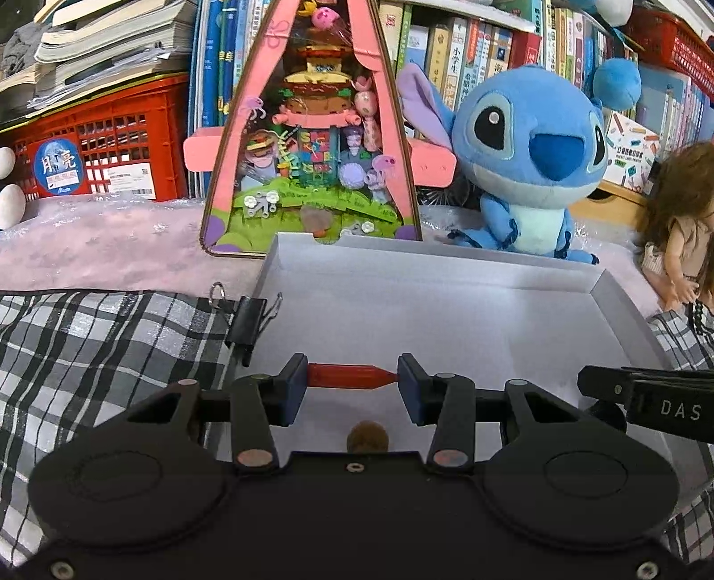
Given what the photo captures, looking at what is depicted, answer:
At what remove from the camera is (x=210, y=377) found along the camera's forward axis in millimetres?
165

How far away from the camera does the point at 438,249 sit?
24.0 cm

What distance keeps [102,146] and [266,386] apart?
0.35 metres

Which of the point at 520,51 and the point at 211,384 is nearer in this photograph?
the point at 211,384

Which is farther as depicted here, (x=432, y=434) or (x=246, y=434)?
(x=432, y=434)

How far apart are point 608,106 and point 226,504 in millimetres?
499

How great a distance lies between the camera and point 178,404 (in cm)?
7.5

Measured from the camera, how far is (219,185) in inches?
8.95

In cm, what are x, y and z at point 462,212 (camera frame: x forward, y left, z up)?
(33.7, -11.4, 7.3)

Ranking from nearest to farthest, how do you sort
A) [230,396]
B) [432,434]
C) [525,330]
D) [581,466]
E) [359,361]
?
1. [581,466]
2. [230,396]
3. [432,434]
4. [359,361]
5. [525,330]

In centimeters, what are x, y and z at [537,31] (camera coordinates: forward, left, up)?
(26.0, -21.2, 29.0)

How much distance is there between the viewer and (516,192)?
23.9cm

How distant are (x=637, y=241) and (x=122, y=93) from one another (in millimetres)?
663

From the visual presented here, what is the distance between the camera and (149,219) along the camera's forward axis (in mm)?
274

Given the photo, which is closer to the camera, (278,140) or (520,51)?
(278,140)

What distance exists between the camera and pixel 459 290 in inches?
9.43

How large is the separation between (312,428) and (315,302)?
8.8 cm

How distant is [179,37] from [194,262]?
8.51 inches

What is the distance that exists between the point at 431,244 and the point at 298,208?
0.10 m

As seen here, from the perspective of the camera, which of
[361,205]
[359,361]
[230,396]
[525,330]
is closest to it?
[230,396]

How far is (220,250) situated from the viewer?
257 millimetres

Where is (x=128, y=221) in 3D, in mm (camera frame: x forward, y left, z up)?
(268, 221, 58)

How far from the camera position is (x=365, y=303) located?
0.725 feet
